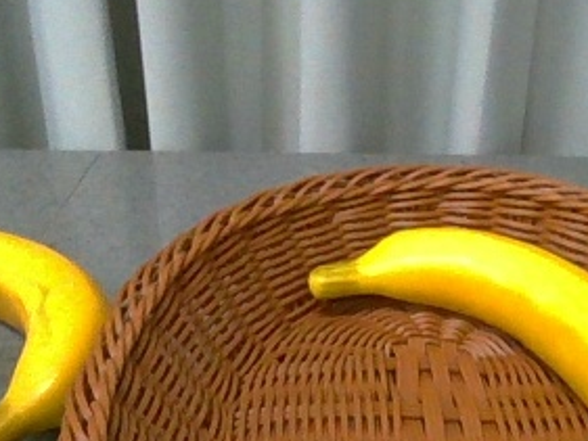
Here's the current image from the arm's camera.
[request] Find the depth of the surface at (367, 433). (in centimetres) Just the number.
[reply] 31.8
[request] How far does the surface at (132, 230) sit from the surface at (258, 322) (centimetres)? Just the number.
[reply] 16.5
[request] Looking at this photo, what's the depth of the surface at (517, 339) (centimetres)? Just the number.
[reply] 36.6
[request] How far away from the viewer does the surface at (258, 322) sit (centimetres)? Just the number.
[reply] 37.2
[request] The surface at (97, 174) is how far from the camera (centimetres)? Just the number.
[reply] 59.1
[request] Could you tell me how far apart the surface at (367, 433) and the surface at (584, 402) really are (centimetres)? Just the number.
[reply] 8.9
